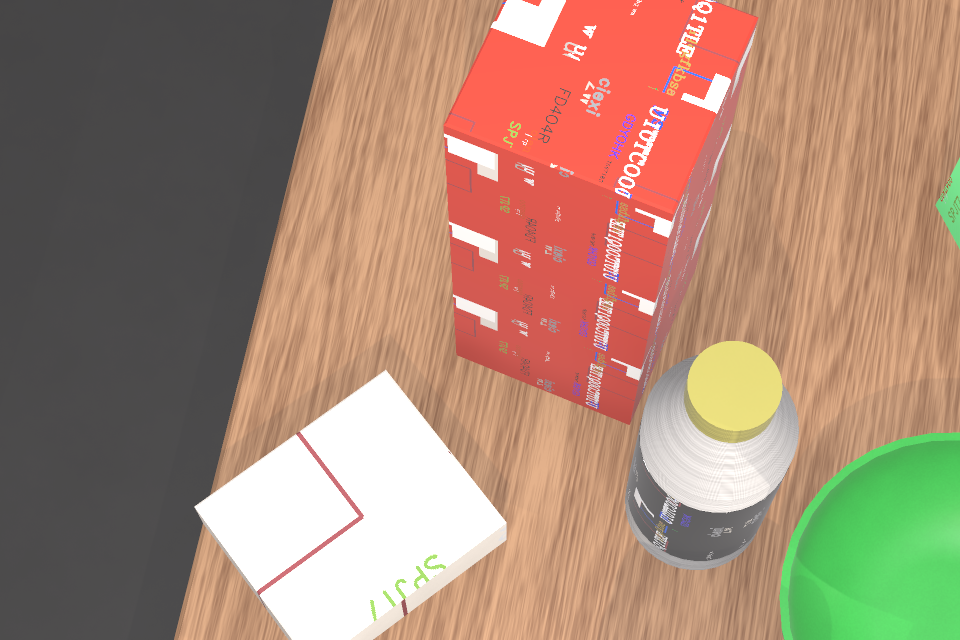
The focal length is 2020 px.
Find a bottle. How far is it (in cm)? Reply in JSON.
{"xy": [710, 456], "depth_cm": 65.3}
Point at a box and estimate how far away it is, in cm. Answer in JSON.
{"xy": [587, 186], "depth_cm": 59.3}
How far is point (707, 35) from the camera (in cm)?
60.5
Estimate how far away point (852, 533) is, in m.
0.752
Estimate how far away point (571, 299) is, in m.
0.683
